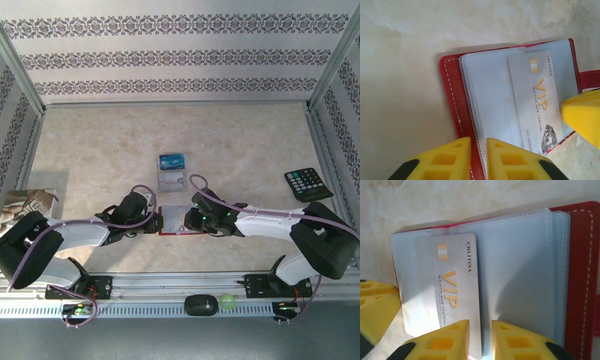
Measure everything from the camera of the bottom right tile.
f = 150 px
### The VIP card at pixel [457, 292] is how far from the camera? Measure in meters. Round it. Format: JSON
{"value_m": 0.10}

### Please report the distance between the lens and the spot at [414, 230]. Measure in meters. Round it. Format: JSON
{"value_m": 0.12}

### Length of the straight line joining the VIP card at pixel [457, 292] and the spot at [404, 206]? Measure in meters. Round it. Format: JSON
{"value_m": 0.10}

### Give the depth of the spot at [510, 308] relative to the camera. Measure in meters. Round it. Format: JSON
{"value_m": 0.08}

